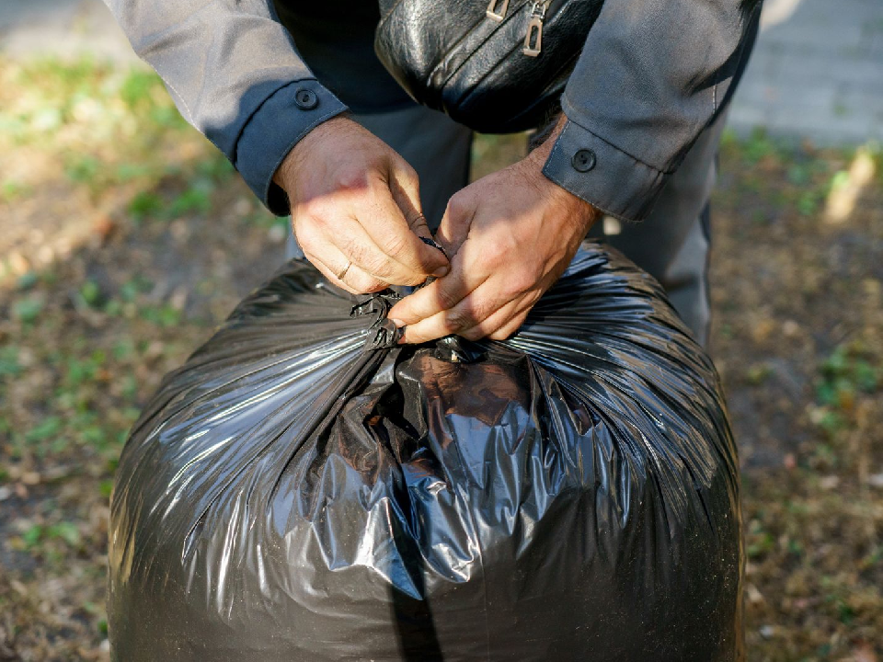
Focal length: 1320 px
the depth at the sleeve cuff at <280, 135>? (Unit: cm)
115 centimetres

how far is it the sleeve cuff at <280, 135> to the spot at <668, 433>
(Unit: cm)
42 centimetres

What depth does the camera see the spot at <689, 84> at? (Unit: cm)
115 centimetres

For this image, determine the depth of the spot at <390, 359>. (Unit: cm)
114 centimetres

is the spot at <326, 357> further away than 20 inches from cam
yes

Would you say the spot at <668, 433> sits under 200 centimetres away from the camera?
yes

